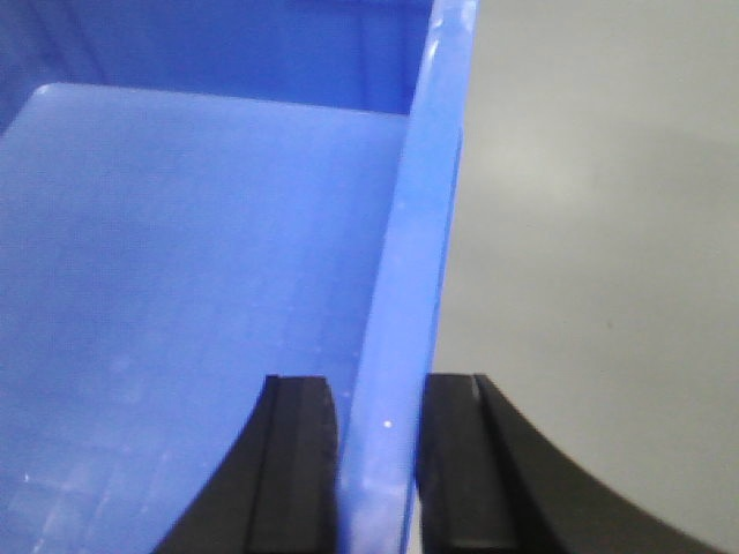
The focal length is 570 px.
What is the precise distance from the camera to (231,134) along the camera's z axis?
1.205 feet

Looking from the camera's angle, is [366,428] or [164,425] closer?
[366,428]

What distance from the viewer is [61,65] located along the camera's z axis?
39.4 centimetres

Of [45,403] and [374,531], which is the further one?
[45,403]

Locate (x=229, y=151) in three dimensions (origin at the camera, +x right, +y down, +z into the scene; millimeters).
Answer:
(-89, -67, 365)

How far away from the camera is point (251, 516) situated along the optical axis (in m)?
0.078

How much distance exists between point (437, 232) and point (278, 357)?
181mm

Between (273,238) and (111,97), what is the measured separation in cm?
15.3

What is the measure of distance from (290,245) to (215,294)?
0.051m

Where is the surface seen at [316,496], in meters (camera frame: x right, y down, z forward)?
(-0.008, 0.035, 0.084)

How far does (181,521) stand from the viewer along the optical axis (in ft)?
0.249

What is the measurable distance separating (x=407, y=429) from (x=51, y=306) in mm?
289

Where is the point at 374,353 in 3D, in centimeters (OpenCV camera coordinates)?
(0.1, 1.9, 11.4)

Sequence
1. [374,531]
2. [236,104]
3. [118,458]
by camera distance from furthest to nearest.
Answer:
[236,104], [118,458], [374,531]

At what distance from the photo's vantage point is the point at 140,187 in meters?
0.346

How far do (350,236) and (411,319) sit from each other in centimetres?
23.8

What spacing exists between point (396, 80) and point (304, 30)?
0.066 m

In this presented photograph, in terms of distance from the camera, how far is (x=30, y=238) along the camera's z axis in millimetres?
347

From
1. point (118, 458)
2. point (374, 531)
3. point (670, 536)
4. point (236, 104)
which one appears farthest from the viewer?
point (236, 104)

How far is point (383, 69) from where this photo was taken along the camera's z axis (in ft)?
1.227

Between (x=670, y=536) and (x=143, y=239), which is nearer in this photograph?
(x=670, y=536)

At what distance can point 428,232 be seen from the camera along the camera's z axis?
12.3 cm

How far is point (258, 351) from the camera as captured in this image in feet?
0.951
